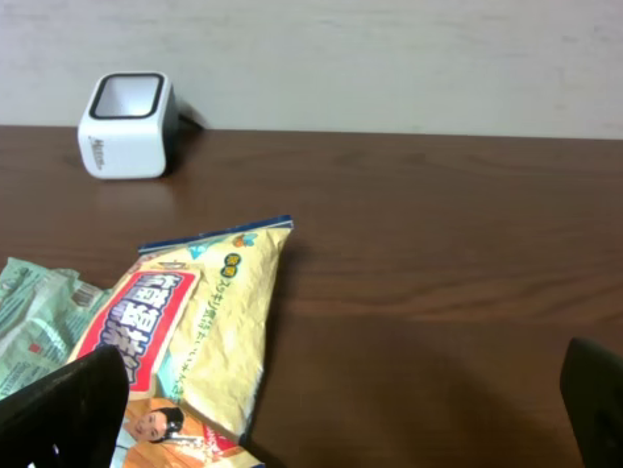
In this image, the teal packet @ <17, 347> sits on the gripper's left.
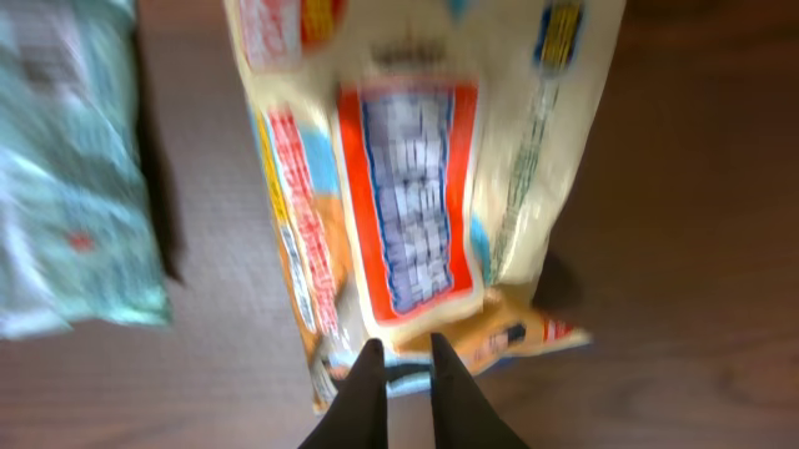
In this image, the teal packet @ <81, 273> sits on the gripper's left.
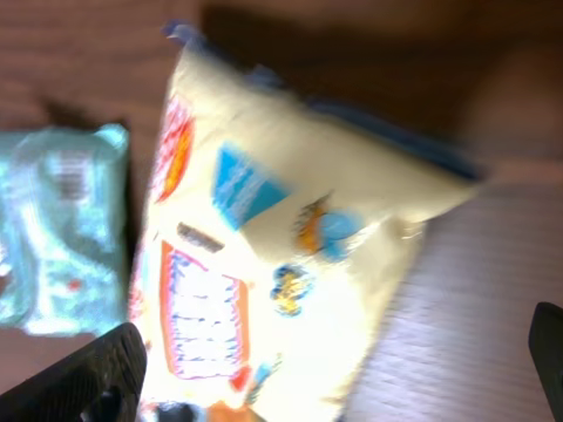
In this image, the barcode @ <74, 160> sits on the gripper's left.
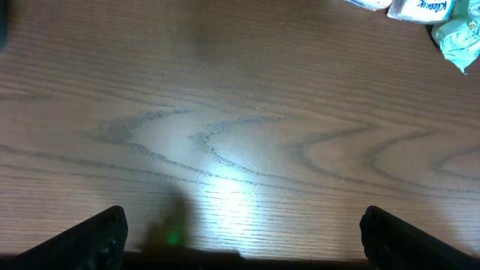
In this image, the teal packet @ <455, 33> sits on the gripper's right.
